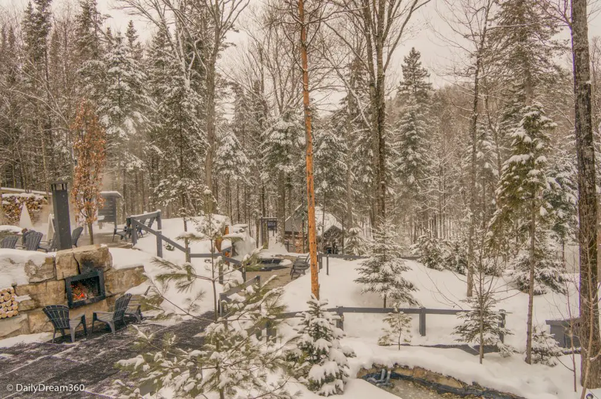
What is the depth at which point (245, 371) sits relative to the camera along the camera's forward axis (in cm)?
388

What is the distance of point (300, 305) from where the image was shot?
1030 cm

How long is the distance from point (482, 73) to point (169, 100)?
17091mm

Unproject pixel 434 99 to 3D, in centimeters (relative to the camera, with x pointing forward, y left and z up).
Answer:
(3669, -1478, 1103)

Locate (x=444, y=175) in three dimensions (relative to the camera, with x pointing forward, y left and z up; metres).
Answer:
(37.06, -16.04, 2.71)

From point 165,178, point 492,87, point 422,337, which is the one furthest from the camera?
point 165,178

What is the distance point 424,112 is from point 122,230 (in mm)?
25974

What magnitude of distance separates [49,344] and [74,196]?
694cm

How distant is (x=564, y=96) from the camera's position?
20797mm

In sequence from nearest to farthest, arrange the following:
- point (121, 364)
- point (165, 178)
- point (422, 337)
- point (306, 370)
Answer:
1. point (121, 364)
2. point (306, 370)
3. point (422, 337)
4. point (165, 178)

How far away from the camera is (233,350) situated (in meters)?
3.89

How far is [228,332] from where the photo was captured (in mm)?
4035

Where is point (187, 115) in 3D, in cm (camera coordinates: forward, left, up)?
(2012, 683, 506)

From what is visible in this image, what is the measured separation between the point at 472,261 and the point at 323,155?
51.4 feet

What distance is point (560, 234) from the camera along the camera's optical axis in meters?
21.7

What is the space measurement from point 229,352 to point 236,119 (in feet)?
107

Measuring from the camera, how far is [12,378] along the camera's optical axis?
6316 mm

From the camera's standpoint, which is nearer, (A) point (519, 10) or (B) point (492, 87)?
(A) point (519, 10)

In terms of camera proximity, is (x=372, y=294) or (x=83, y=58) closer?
(x=372, y=294)

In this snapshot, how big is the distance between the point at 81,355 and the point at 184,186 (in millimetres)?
13549

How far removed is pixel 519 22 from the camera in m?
17.0

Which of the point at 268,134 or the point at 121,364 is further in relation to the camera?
the point at 268,134

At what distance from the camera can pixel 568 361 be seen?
8.52 metres
